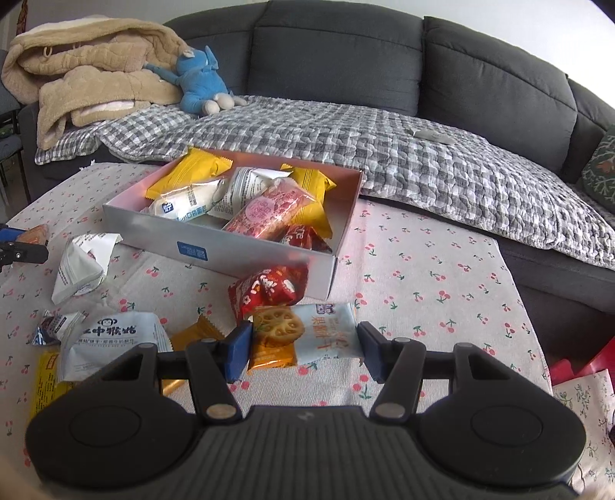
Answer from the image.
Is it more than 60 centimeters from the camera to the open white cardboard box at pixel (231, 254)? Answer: no
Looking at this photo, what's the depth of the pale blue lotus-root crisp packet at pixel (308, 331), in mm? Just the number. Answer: 131
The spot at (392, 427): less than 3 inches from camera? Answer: yes
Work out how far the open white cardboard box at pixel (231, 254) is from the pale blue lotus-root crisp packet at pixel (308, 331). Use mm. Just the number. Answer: 123
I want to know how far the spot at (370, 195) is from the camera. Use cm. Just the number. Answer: 38
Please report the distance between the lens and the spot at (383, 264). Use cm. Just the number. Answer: 28
